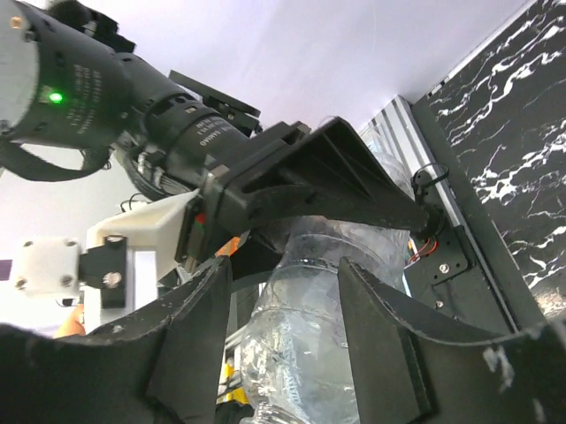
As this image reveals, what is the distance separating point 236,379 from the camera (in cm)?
91.9

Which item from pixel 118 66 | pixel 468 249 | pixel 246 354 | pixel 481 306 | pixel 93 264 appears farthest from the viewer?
pixel 468 249

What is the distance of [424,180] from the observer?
0.608 metres

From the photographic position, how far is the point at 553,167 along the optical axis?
45.1 cm

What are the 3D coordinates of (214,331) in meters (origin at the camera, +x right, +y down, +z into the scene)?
(-0.023, 0.037, 0.109)

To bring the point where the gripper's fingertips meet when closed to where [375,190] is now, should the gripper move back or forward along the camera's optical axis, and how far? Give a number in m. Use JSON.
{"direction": "forward", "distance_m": 0.043}

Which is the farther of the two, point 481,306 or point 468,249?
point 468,249

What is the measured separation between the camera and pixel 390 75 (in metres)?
0.692

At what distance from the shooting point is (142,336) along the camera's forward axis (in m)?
0.063

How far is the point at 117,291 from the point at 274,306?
66 mm

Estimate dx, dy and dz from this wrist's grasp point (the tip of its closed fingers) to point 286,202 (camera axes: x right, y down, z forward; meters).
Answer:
(0.002, -0.025, 0.005)

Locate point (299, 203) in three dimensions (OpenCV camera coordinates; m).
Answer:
(0.006, -0.006, 0.159)

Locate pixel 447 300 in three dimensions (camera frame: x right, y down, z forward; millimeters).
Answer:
(242, 127, 515)

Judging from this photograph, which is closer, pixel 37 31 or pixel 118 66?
pixel 37 31

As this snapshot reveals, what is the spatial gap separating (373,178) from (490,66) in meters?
0.524

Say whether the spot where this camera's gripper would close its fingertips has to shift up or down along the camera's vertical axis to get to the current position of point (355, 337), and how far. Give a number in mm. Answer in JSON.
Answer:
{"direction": "down", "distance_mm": 17}

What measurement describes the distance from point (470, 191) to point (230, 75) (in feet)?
1.565

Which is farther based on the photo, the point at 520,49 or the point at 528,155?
the point at 520,49

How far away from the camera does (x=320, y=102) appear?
2.392 feet

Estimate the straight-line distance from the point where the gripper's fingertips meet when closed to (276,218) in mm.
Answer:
19

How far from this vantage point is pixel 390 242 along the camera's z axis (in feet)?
0.617

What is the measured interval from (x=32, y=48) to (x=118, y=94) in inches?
1.68

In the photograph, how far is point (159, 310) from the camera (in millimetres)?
86

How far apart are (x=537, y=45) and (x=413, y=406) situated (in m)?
0.643

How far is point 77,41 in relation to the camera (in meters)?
0.154

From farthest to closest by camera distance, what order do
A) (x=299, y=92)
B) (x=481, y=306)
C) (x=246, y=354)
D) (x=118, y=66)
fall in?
(x=299, y=92) → (x=481, y=306) → (x=118, y=66) → (x=246, y=354)

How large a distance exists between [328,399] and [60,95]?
0.168 meters
